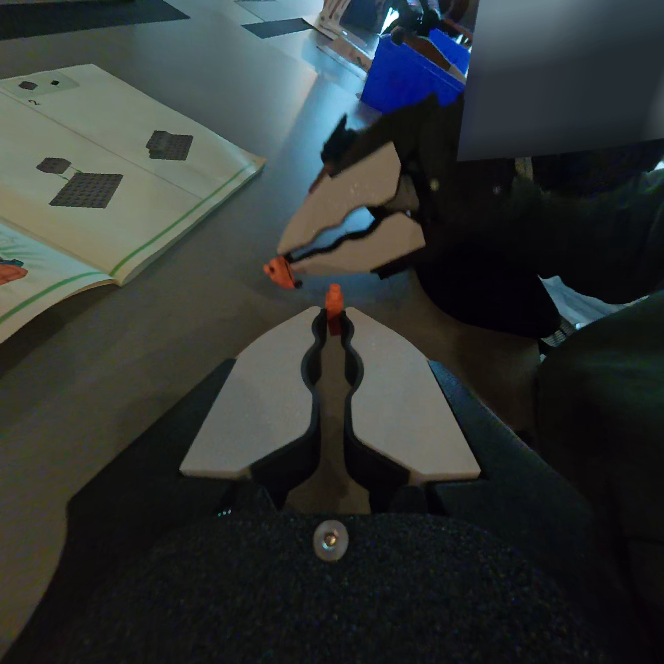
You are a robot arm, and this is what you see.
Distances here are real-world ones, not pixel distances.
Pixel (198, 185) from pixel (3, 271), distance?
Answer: 150 mm.
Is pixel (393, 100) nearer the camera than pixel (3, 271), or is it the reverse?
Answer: Pixel (3, 271).
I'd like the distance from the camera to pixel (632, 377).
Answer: 215 mm.
